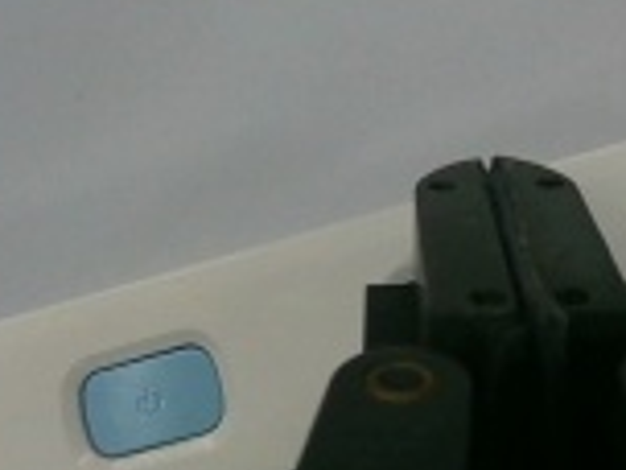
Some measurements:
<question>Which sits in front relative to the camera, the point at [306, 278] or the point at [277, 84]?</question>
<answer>the point at [306, 278]</answer>
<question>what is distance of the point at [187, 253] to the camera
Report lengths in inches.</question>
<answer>6.0 inches</answer>
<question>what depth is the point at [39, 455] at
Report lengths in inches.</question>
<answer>4.7 inches</answer>
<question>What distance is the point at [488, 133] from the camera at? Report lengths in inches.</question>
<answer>5.7 inches</answer>
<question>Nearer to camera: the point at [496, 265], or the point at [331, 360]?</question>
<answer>the point at [496, 265]</answer>
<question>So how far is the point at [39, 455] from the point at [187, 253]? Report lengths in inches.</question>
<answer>1.7 inches</answer>
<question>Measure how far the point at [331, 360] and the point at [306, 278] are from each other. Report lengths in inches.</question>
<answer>0.4 inches</answer>
